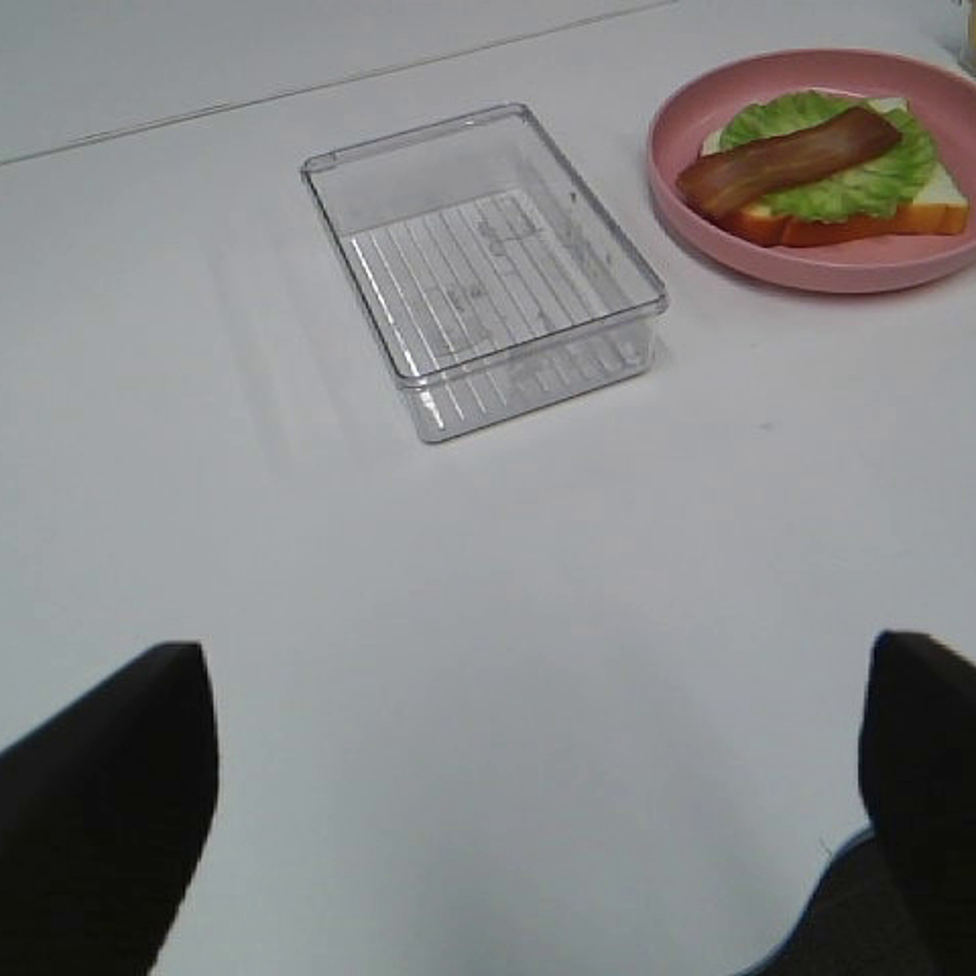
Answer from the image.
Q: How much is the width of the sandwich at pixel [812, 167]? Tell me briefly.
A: The sandwich at pixel [812, 167] is approximately 0.141 meters in width.
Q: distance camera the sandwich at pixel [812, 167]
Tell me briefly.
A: The sandwich at pixel [812, 167] sits 0.546 meters from the camera.
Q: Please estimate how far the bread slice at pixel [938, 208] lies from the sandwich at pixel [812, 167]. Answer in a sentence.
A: The distance separating the bread slice at pixel [938, 208] and the sandwich at pixel [812, 167] is roughly 0.069 meters.
